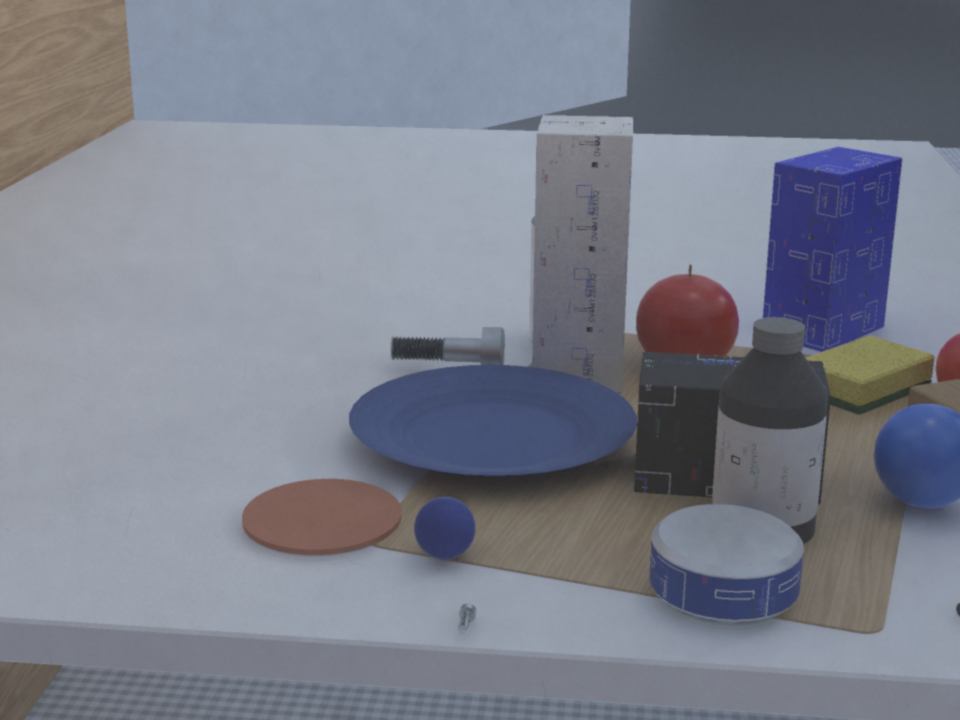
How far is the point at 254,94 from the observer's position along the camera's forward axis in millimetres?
4676

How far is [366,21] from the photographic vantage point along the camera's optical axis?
4996 mm

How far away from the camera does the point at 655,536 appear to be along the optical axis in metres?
0.803

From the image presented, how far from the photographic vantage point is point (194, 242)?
59.28 inches

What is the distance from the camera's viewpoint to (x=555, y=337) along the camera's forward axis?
1.088 m

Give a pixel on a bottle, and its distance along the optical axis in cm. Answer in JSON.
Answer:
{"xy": [772, 429], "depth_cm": 83.2}

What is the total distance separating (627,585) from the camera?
0.817 m

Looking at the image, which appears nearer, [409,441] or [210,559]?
[210,559]

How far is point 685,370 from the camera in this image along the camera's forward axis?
93.0 cm

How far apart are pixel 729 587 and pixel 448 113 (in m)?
4.807

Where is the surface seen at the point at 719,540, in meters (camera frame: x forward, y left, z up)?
(0.794, -0.134, -0.101)

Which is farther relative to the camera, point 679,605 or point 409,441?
point 409,441

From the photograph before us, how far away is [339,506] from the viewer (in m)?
0.902

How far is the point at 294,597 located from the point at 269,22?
4088mm

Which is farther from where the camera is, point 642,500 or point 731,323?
point 731,323

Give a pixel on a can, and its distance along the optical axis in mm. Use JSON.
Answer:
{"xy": [726, 563], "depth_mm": 769}

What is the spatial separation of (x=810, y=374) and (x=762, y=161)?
3.631ft

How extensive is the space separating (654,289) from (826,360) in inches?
5.68

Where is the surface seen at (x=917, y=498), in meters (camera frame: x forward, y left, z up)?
(0.891, -0.274, -0.087)
